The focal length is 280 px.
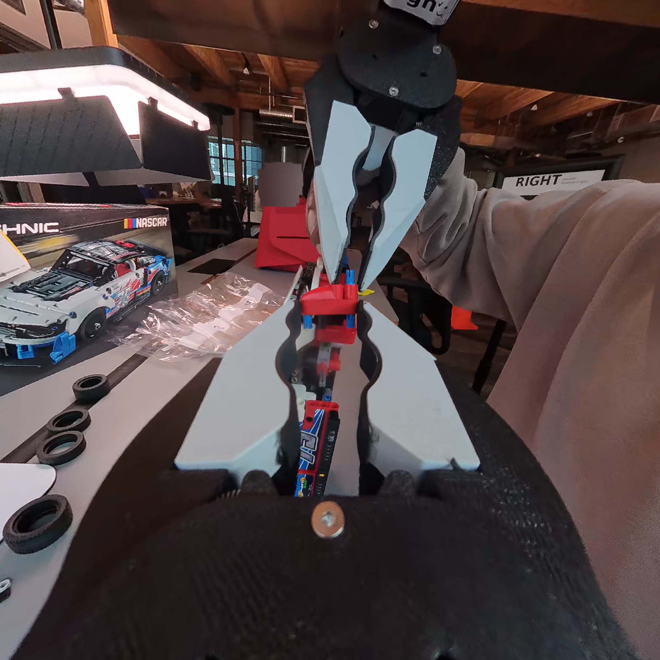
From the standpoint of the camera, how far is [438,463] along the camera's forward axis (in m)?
0.06

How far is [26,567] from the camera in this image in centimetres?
24.0

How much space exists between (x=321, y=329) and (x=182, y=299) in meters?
0.58

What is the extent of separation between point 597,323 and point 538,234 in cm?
11.8

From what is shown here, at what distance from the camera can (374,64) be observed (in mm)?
158

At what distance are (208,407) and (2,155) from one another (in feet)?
1.69

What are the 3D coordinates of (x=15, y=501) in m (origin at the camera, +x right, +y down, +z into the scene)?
(-0.322, 0.175, 0.283)

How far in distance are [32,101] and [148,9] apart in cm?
433.5

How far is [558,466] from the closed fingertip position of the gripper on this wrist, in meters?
0.31

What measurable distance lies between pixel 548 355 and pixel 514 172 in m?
0.61

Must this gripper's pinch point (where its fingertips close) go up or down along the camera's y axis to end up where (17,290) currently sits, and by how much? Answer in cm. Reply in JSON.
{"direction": "up", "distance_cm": 4.2}

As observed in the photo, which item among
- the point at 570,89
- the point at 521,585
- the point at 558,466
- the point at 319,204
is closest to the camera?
the point at 521,585

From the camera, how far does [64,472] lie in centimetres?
32.0

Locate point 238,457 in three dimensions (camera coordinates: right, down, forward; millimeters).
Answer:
(-21, 30, 64)

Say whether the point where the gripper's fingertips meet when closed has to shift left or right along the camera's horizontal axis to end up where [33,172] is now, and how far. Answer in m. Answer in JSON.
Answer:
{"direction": "left", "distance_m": 0.374}

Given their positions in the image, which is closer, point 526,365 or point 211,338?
point 526,365

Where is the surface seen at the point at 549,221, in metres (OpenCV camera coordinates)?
(0.247, -0.122, 0.311)

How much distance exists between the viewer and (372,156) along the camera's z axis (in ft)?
0.62

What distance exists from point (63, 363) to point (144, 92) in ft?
1.45

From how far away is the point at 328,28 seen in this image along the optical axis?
296.6cm

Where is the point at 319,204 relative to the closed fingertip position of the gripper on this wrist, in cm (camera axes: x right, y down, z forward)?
(-0.6, -5.6, 0.3)

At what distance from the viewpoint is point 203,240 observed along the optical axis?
1.45 meters

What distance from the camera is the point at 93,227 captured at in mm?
468

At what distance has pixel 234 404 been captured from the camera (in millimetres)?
77

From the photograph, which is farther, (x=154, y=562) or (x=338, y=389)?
(x=338, y=389)

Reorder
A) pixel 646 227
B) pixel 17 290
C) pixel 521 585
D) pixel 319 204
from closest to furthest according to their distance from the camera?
pixel 521 585, pixel 319 204, pixel 646 227, pixel 17 290

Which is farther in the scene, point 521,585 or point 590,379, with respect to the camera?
point 590,379
